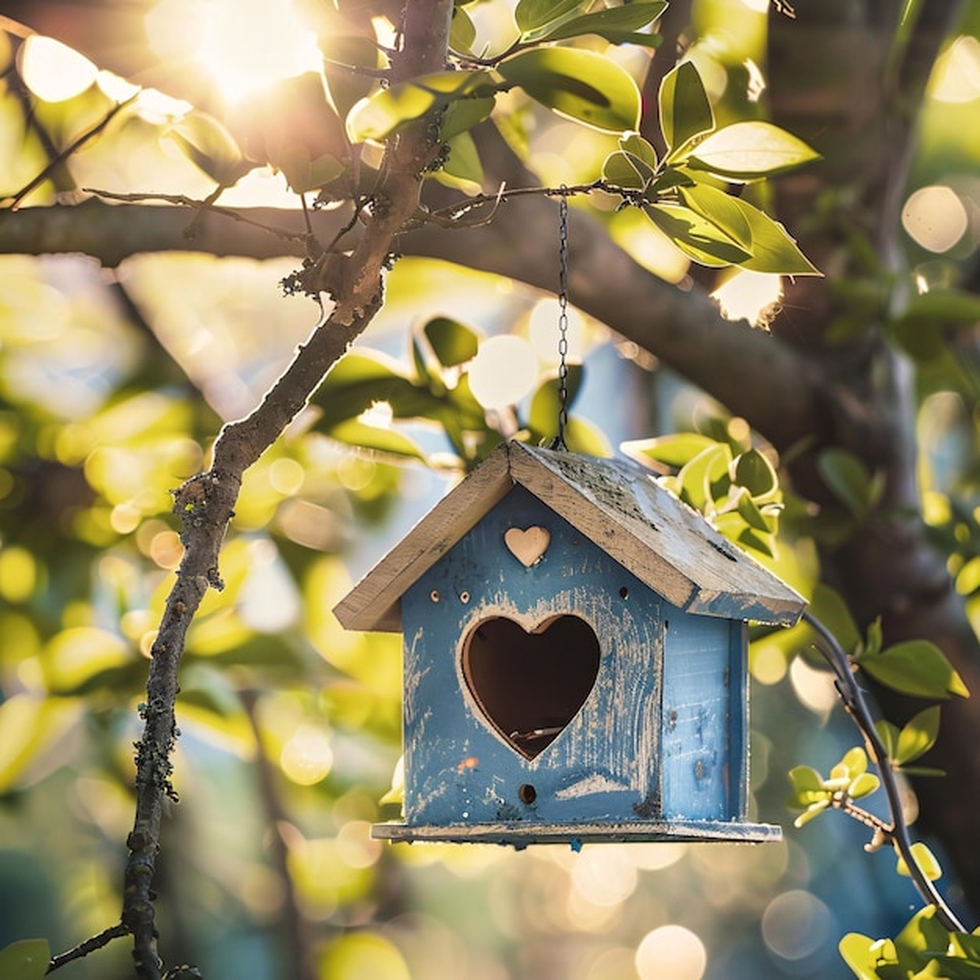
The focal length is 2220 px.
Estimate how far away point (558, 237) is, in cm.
136.2
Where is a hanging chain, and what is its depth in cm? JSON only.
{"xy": [562, 320], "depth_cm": 112.0}
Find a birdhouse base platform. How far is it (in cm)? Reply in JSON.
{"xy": [578, 833], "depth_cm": 104.5}
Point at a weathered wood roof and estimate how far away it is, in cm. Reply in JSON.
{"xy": [592, 514], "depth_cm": 106.1}
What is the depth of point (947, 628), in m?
1.47
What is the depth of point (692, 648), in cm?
110.6
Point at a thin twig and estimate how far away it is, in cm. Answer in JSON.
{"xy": [882, 763], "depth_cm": 118.4}
